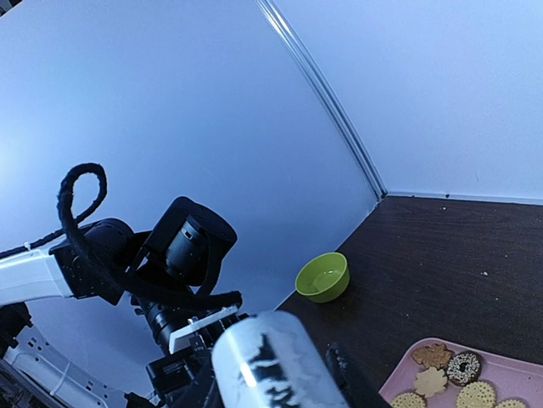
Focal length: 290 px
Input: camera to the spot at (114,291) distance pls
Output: 8.9 in
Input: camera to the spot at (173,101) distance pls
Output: 21.6 in
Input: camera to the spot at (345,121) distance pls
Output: 28.1 in
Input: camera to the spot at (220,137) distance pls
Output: 23.6 in
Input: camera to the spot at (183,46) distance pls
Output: 21.4 in
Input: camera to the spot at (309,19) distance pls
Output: 22.7 in
